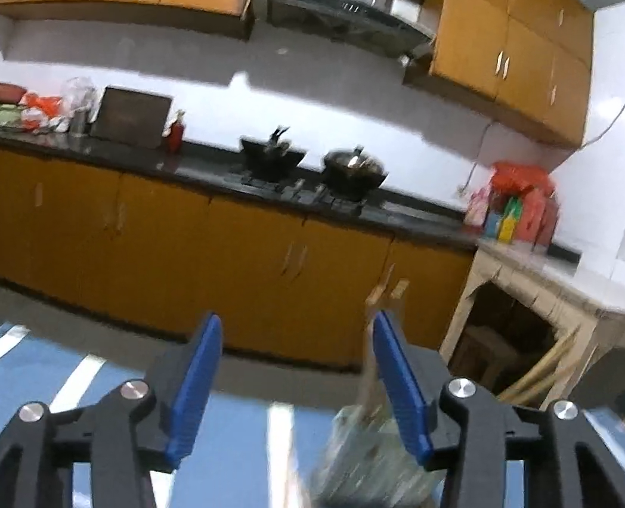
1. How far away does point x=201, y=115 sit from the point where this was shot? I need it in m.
It's 1.80 metres away.
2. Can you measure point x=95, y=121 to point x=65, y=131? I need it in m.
Around 0.20 metres, point to point.
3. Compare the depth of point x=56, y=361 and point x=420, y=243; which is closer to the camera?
Point x=56, y=361, I think.
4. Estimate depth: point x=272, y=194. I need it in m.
Roughly 1.43 metres.
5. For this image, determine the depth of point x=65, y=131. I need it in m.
1.63 metres.
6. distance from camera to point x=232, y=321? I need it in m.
Close to 1.56 metres.
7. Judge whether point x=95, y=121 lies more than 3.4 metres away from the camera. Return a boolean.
False
